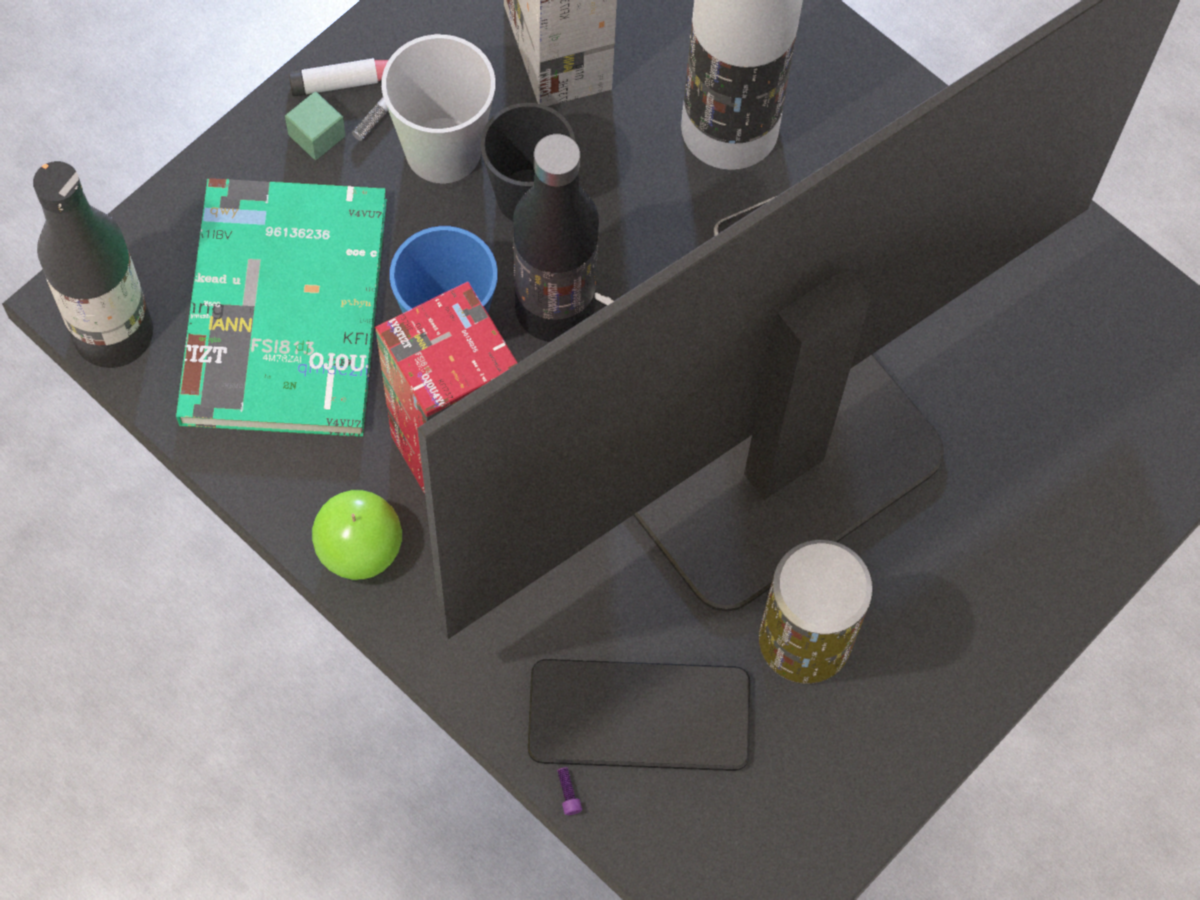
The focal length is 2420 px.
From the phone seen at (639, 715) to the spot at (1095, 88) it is 0.5 metres.
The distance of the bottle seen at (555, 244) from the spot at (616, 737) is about 0.3 metres.
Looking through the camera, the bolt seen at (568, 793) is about 1.7 metres away.
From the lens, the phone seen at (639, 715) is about 1.7 metres away.
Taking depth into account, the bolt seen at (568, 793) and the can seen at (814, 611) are 0.2 metres apart.
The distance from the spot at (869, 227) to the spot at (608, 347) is 0.2 metres.
